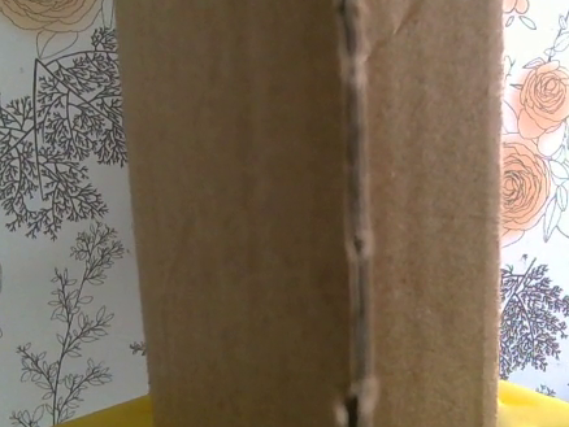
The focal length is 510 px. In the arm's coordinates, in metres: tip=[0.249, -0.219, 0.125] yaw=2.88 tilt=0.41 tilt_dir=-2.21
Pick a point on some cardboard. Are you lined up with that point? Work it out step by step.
Cardboard: pixel (312, 47)
Going straight down, the gripper lands at: (336, 402)
Error right in the image ≈ -0.008 m
Error up in the image ≈ 0.056 m
Image right, in the arm's axes = (cos(yaw), sin(yaw)) = (cos(2.88), sin(2.88)) = (-0.966, 0.259)
Image up, in the arm's axes = (-sin(yaw), cos(yaw)) = (-0.259, -0.966)
Move = error right × image right + error up × image up = -0.008 × (-0.966, 0.259) + 0.056 × (-0.259, -0.966) = (-0.007, -0.056) m
Goal = tip + move = (0.249, -0.219) + (-0.007, -0.056) = (0.242, -0.275) m
Distance to move = √((-0.007)² + (-0.056)²) = 0.056 m
Lined up (within 0.02 m)? 0.056 ≥ 0.02, so no
